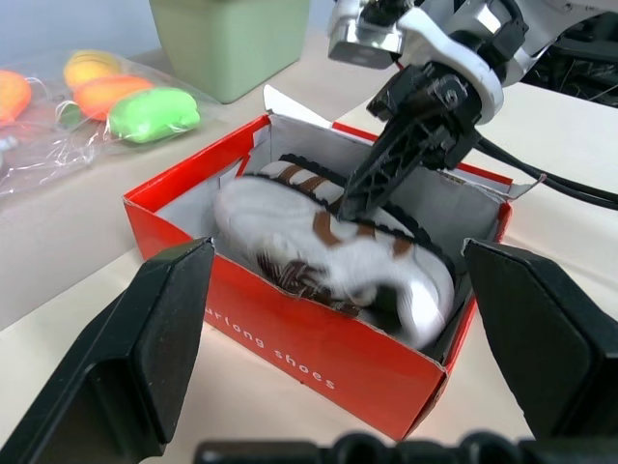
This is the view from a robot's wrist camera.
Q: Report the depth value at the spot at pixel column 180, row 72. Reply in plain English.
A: Its depth is about 486 mm.
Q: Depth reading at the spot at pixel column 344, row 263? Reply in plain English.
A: 195 mm or so.
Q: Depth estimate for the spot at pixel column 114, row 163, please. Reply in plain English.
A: Maybe 383 mm.
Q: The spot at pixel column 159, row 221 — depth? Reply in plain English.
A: About 210 mm from the camera.
